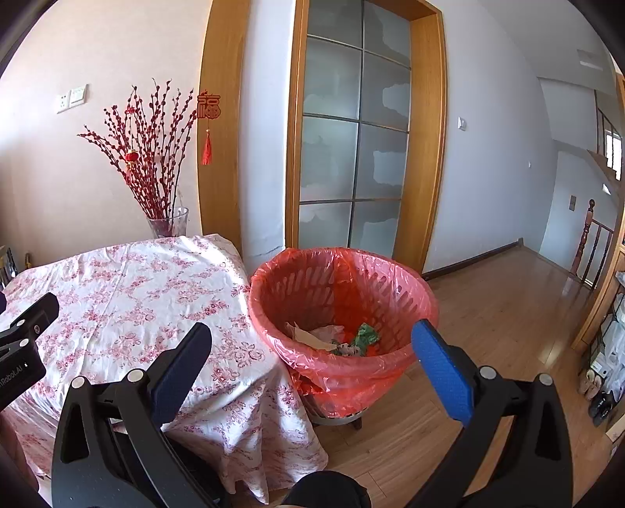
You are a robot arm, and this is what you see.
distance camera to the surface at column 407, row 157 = 1.544 metres.
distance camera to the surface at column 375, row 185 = 1.559 metres.
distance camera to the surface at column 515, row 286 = 1.710 metres.
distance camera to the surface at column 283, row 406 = 0.270 metres.
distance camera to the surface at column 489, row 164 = 1.612 metres.
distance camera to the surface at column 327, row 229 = 1.558 metres.
